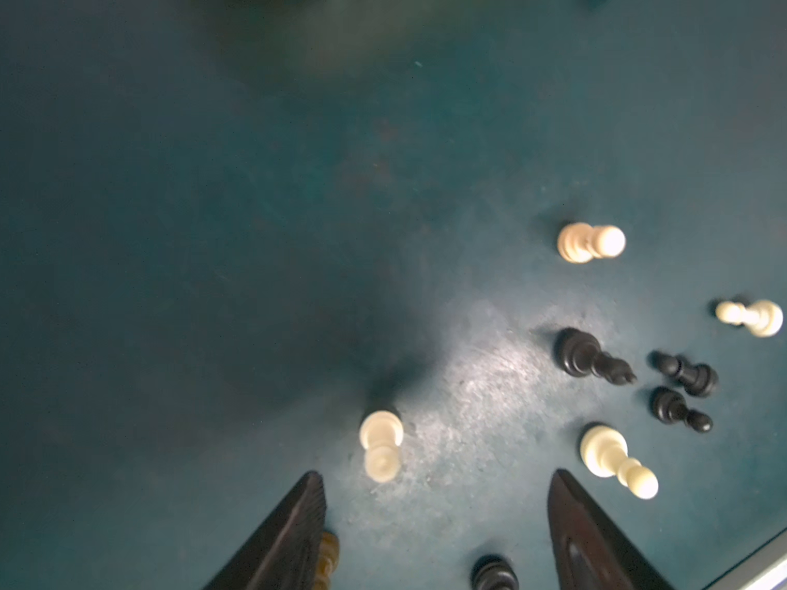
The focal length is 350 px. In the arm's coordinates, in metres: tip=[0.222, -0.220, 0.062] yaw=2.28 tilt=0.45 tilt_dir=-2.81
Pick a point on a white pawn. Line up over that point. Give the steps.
White pawn: at (606, 457)
Where the gripper would land: (413, 423)
Gap right in the image ≈ 0.082 m
Gap up in the image ≈ -0.016 m
Image right, in the arm's axes = (cos(yaw), sin(yaw)) = (cos(2.28), sin(2.28)) = (-0.651, 0.759)
Image up, in the arm's axes = (-sin(yaw), cos(yaw)) = (-0.759, -0.651)
Move = gap right × image right + gap up × image up = 0.082 × (-0.651, 0.759) + (-0.016) × (-0.759, -0.651) = (-0.041, 0.073) m
New position = tip + move = (0.222, -0.220) + (-0.041, 0.073) = (0.181, -0.147) m
Distance to move = √((-0.041)² + 0.073²) = 0.084 m
Lined up before the move (within 0.02 m)? 0.084 ≥ 0.02, so no
